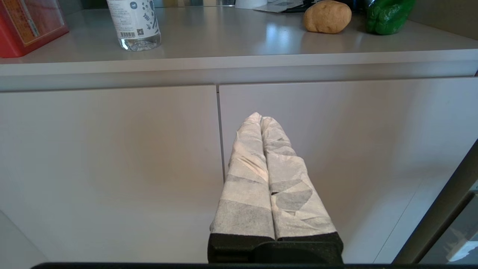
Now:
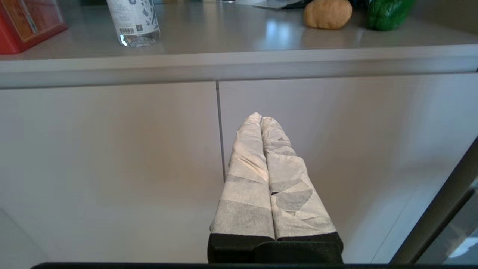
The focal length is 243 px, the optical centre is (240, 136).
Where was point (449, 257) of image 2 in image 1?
[450, 260]
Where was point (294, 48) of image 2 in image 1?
[294, 51]
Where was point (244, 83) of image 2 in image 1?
[244, 86]
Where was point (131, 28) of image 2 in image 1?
[132, 32]
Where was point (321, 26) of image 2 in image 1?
[320, 30]
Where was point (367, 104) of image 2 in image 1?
[367, 107]
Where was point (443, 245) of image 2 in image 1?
[443, 249]
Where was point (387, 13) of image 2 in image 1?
[386, 18]
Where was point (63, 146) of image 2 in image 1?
[63, 148]
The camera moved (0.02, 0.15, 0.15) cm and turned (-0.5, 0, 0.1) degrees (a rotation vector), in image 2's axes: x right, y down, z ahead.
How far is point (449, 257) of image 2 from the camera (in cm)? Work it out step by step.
Match in image 1: (450, 260)
Lens distortion: small
Without the rotation = (450, 260) rotated by (0.5, 0, -0.1) degrees = (449, 257)
Shift in x = 449 - 449 = 0 px, too small to triangulate
Depth by eye ≈ 66.4 cm
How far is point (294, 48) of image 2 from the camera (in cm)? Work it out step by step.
Match in image 1: (294, 51)
Lens distortion: small
Without the rotation = (294, 51) rotated by (0.5, 0, -0.1) degrees = (294, 49)
Shift in y = 49 - 48 = 1 px, too small to triangulate
Depth by eye ≈ 36.1 cm
